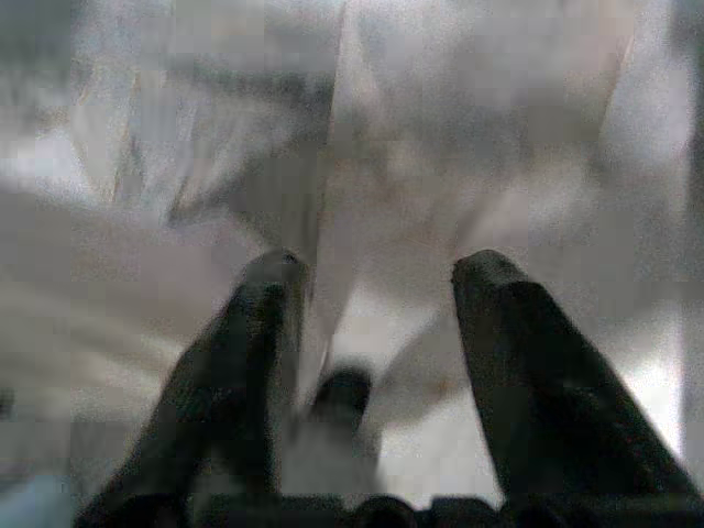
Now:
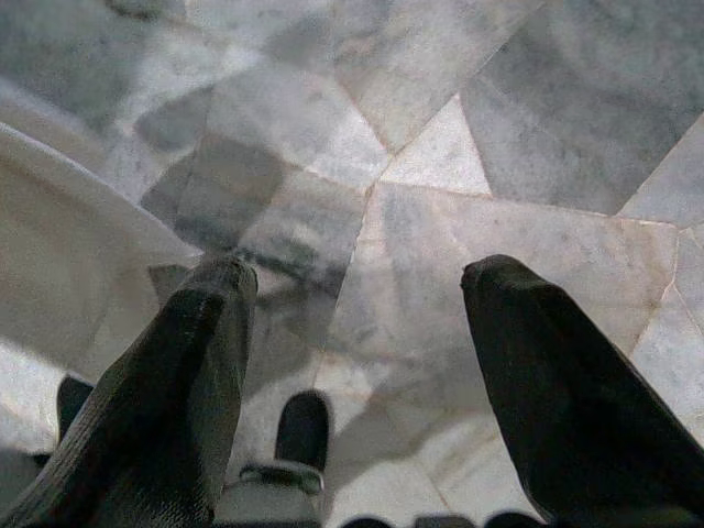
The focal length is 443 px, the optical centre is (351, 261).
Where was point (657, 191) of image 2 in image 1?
out of view
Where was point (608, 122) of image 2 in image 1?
out of view
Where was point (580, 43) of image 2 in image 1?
out of view
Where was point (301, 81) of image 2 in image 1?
out of view
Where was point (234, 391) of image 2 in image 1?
on the gripper
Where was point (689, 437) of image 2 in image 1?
on the gripper
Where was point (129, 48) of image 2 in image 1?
out of view
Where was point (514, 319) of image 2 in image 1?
on the gripper
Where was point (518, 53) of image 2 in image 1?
out of view
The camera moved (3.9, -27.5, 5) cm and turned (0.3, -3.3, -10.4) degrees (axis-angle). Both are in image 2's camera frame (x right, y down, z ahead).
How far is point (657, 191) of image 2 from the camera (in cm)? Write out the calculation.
Match in image 1: out of view, so can't triangulate
Depth ≈ 69.0 cm
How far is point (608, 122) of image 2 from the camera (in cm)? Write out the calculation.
Match in image 1: out of view, so can't triangulate
Depth ≈ 70.2 cm
